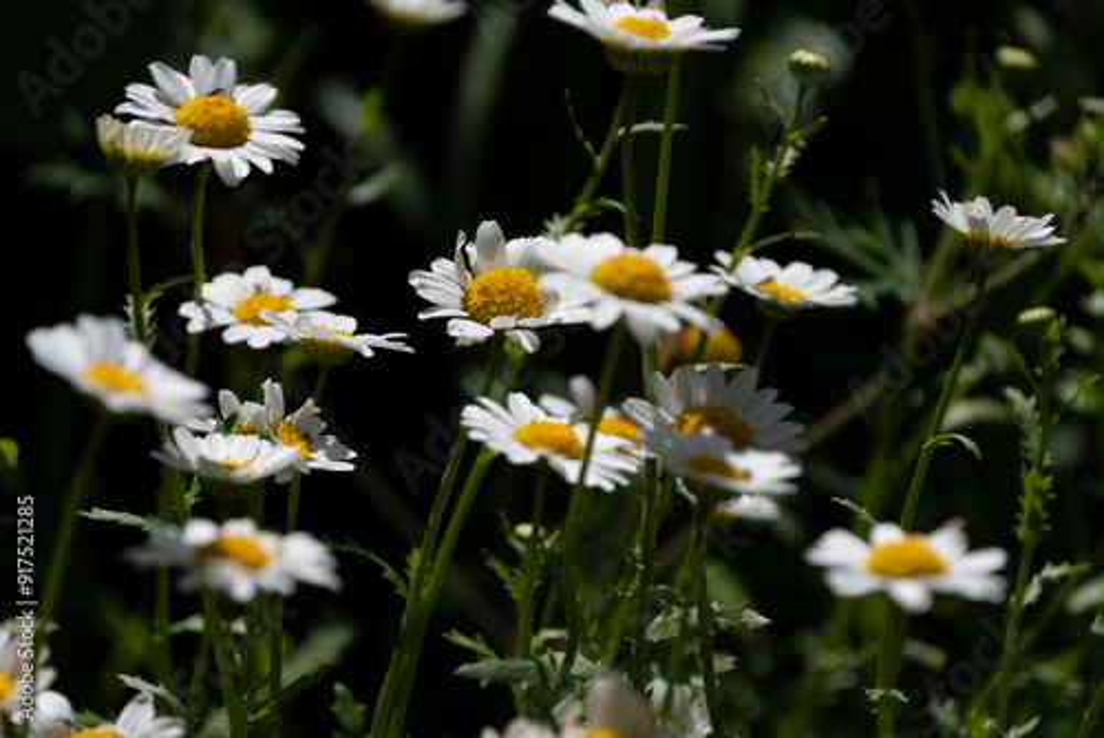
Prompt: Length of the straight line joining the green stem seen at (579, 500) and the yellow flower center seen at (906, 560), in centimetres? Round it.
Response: 7 cm.

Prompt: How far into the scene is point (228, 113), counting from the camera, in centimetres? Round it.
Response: 45 cm.

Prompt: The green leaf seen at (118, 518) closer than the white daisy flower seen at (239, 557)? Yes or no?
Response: No.

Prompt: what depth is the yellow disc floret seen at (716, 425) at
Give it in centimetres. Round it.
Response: 40 cm.

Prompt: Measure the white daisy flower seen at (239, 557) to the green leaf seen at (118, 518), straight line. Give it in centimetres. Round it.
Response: 7 cm.

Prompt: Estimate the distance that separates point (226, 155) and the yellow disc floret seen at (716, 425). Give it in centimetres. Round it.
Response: 12 cm.

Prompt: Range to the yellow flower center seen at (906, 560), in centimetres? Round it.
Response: 36 cm.

